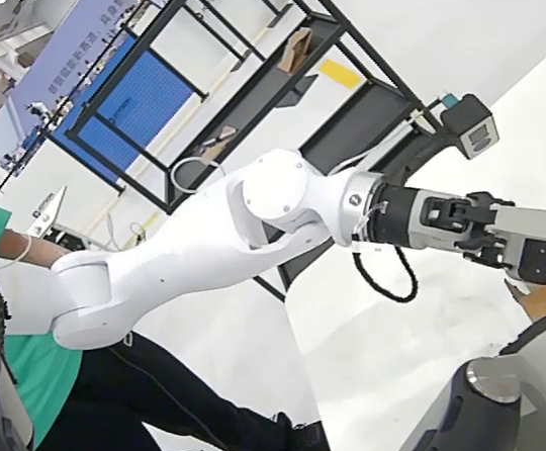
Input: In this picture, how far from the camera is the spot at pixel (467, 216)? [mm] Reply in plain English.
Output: The spot at pixel (467, 216) lies at roughly 413 mm from the camera.
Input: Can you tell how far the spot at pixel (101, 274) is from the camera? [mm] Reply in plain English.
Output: The camera sees the spot at pixel (101, 274) at a depth of 597 mm.
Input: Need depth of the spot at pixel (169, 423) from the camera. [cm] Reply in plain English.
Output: The distance between the lens and the spot at pixel (169, 423) is 113.0 cm.
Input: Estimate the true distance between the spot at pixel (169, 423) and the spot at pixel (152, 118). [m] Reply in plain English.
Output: The segment joining the spot at pixel (169, 423) and the spot at pixel (152, 118) has a length of 3.039 m.
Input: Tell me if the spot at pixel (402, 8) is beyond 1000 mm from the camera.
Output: yes
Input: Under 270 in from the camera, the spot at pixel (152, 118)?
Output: yes
